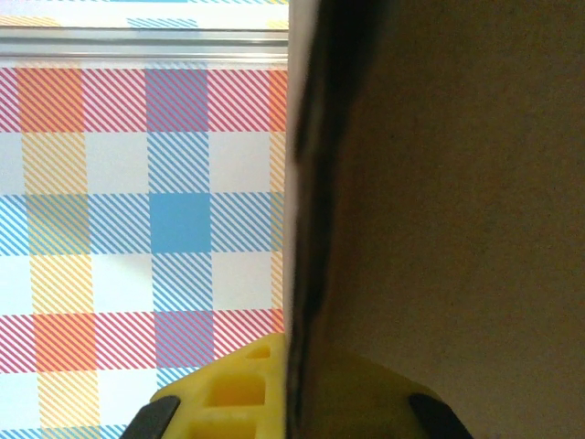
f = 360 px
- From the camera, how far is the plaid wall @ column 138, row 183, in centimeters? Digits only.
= 51.4
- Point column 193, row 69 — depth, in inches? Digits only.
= 19.9
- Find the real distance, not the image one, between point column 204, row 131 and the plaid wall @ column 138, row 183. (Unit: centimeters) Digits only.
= 12.1
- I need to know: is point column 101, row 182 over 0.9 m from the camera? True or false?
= False
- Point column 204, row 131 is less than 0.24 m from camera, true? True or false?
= False
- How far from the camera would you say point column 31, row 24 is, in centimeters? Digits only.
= 45.2
